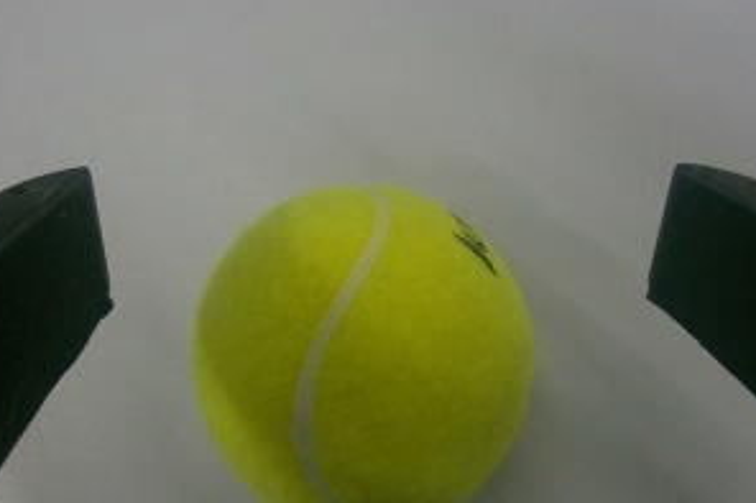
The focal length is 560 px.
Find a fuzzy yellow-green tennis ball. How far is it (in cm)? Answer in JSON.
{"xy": [363, 340], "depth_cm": 8.7}
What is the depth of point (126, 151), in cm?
18.8
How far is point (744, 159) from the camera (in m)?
0.14
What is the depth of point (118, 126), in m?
0.19
